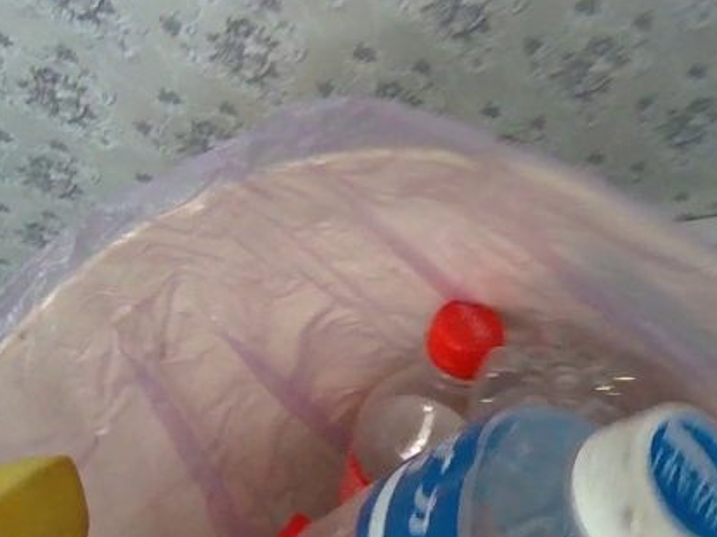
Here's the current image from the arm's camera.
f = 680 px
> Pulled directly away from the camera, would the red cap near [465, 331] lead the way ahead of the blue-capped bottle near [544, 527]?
yes
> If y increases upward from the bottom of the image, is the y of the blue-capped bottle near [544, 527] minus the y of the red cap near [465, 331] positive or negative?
negative
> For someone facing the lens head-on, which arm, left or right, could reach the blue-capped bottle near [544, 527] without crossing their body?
left
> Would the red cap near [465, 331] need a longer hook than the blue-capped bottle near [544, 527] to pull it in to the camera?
yes
